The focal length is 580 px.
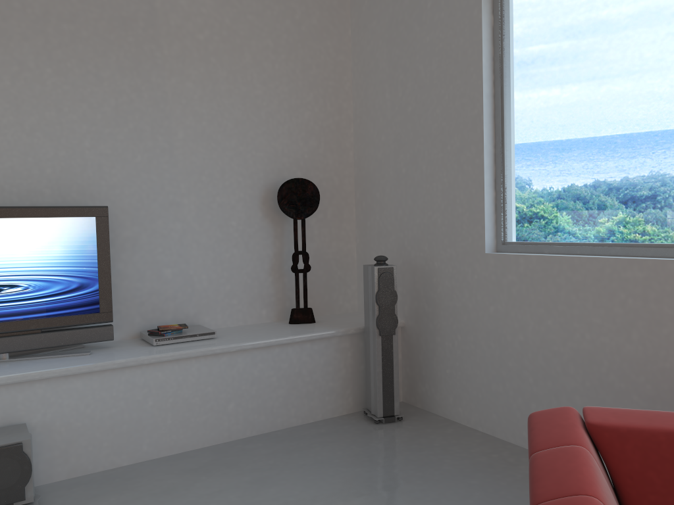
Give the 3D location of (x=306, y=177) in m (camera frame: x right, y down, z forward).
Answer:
(-0.25, -0.61, 4.79)

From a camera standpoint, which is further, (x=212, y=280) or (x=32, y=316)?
(x=212, y=280)

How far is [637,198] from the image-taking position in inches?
120

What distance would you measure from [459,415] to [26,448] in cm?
268

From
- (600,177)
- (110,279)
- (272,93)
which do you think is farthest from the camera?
(272,93)

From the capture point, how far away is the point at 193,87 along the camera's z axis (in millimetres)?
4269

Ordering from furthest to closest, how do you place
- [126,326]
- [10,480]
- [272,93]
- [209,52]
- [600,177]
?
[272,93] > [209,52] > [126,326] > [600,177] > [10,480]

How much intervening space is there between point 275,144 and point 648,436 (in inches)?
136

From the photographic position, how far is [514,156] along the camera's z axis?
3731mm

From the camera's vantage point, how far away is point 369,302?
415 centimetres

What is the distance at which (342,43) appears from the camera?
495 centimetres

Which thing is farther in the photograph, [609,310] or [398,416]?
[398,416]

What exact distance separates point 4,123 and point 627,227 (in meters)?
3.72

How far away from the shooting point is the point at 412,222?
4419 millimetres

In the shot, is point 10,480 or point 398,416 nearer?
point 10,480

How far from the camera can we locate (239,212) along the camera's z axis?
4.49m

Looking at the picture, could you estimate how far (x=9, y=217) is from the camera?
3450mm

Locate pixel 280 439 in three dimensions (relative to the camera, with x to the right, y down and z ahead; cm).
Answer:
(-38, 124, 386)

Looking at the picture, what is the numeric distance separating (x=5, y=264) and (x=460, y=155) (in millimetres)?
2933

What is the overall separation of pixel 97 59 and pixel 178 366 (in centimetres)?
212

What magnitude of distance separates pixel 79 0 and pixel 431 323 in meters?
3.27

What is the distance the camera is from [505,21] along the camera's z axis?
374 centimetres

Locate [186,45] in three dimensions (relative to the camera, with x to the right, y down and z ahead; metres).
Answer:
(-1.09, -1.50, 4.24)
